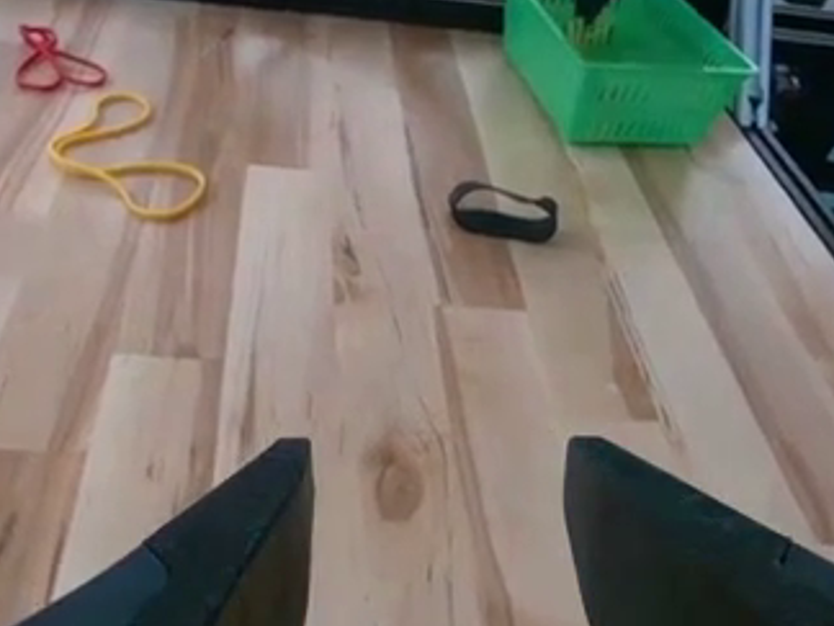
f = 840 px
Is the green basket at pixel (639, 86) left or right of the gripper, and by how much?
Right 0.138 m.
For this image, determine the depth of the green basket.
0.468 m.
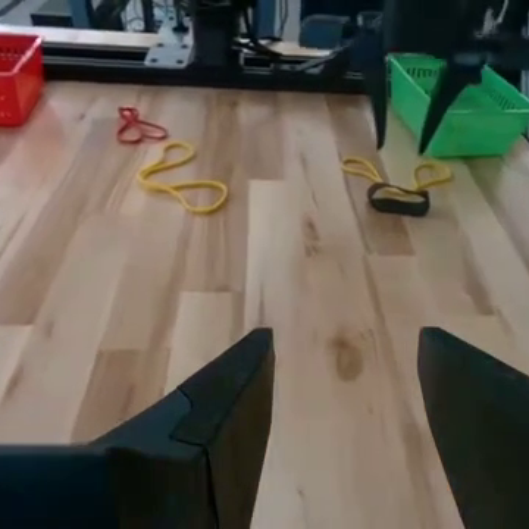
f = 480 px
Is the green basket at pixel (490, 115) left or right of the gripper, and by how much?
Right 0.165 m.
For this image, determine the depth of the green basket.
0.462 m.
